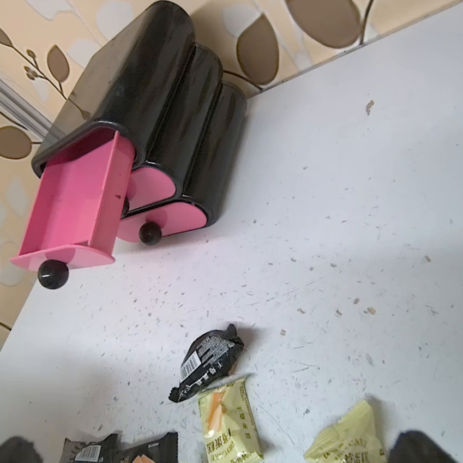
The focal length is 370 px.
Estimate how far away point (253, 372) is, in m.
0.328
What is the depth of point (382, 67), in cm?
41.4
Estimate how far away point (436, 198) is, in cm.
29.6
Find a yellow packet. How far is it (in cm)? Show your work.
Position in the image: (229, 428)
Endpoints: (203, 435), (254, 423)
Span in pixels = √((254 − 203)² + (435 − 423)²) = 52 px
True span ≈ 4.5 cm
Distance = focal length × true span / span in pixels = 370 × 4.5 / 52 = 32.0 cm
